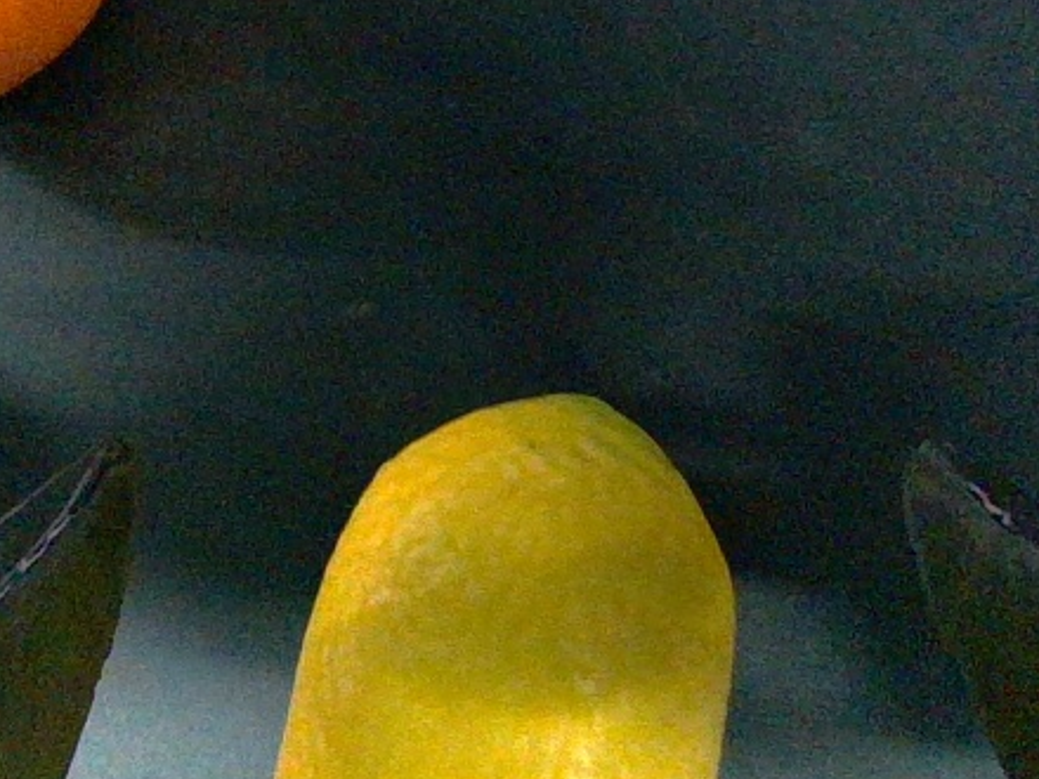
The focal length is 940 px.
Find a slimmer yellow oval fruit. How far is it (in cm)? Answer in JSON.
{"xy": [518, 645], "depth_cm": 9.2}
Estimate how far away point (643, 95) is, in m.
0.157
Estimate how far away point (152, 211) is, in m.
0.165
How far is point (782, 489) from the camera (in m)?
0.136
